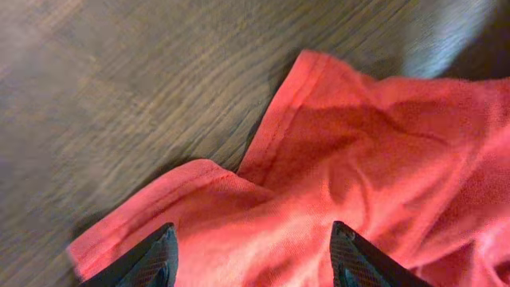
Query: Compute the displacement from the fingertips to the stitched hem at (274, 112) in the end-effector frame. I need it in inches.
Result: 0 inches right; 1 inch up; 2 inches forward.
